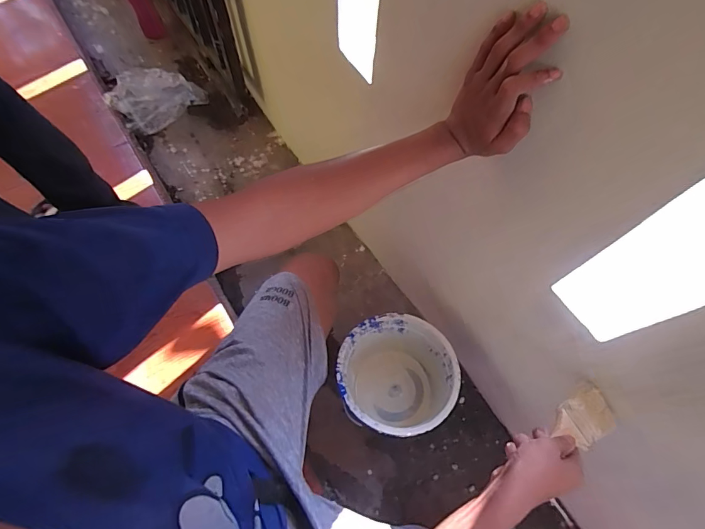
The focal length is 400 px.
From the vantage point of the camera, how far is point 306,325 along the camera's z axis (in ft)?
2.40

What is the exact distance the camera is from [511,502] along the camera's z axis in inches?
16.42

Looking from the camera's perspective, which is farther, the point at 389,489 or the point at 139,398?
the point at 389,489

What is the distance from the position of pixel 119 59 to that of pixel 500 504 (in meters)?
1.78

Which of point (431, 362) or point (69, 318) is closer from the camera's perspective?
point (69, 318)

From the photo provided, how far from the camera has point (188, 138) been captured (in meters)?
1.32

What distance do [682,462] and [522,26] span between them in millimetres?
582

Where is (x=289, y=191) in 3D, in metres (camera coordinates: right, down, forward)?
(-0.061, -0.071, 0.393)

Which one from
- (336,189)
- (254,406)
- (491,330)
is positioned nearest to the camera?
(336,189)

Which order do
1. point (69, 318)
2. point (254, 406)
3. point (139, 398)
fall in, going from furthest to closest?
point (254, 406) → point (139, 398) → point (69, 318)

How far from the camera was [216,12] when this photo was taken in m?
1.11

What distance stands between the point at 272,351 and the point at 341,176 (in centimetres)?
36.9

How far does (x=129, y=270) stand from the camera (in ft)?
0.93

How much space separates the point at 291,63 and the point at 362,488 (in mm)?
1158

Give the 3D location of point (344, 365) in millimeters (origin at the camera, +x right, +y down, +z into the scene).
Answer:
(-17, 198, 792)

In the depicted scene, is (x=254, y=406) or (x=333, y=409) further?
(x=333, y=409)

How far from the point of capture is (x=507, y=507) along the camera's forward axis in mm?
415

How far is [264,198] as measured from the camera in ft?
1.24

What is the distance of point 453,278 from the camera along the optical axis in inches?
31.83

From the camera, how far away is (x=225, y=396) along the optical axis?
24.77 inches

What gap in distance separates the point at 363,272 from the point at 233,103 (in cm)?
74.4

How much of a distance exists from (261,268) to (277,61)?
63.7 centimetres

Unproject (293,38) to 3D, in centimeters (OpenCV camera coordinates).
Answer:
(-16.4, -63.0, 112.8)
